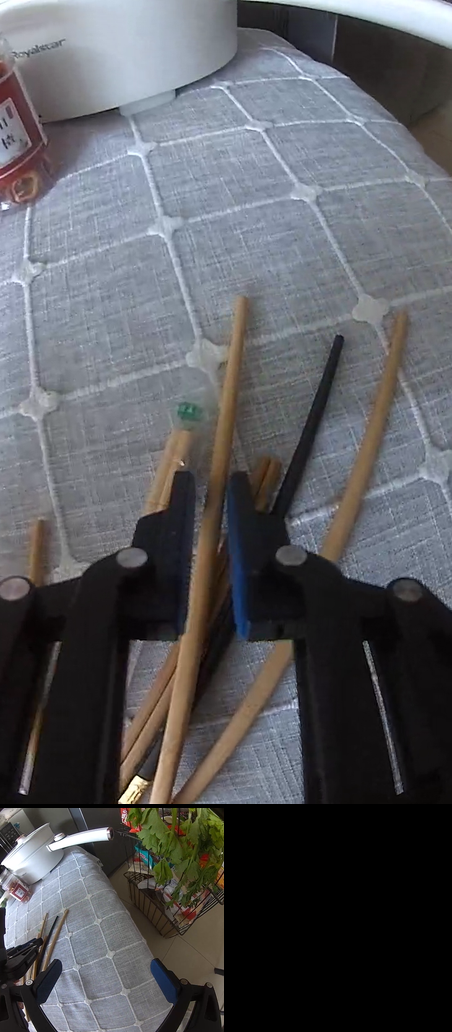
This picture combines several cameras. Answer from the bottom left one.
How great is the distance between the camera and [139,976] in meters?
0.153

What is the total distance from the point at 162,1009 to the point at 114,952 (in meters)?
0.138

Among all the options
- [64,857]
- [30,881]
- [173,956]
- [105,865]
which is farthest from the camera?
[105,865]

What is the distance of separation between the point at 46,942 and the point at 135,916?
42.8 cm

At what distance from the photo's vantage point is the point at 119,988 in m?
0.148

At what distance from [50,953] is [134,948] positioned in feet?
0.589

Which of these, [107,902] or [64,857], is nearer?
[107,902]

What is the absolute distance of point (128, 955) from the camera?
0.558ft

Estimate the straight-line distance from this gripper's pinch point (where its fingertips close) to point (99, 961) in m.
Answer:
0.059

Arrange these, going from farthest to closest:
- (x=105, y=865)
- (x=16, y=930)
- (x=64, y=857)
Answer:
1. (x=105, y=865)
2. (x=64, y=857)
3. (x=16, y=930)

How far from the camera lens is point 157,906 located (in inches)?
12.60

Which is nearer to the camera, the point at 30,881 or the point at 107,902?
the point at 107,902

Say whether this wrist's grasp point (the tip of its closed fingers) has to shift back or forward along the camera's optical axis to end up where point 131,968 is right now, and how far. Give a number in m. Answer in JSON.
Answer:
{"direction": "forward", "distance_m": 0.034}

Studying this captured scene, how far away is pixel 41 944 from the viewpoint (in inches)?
8.04

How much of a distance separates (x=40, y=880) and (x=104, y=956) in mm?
365

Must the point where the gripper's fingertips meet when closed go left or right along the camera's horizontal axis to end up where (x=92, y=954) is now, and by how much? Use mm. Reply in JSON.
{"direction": "left", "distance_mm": 31}

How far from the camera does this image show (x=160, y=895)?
0.290 meters

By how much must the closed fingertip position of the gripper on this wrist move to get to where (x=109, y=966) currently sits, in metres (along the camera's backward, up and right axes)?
(-0.042, -0.032, 0.002)

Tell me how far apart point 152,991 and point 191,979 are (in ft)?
1.538

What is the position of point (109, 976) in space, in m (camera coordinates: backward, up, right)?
(-0.160, -0.096, -0.003)

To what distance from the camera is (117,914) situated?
20.9cm

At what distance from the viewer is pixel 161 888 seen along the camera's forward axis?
246 millimetres

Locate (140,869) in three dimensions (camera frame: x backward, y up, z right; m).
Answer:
(-0.276, 0.147, 0.082)

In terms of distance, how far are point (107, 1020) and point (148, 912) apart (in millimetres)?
396

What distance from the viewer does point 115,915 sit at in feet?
0.679

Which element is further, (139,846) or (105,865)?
(105,865)

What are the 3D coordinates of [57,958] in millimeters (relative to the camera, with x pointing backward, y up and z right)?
(-193, -80, -116)
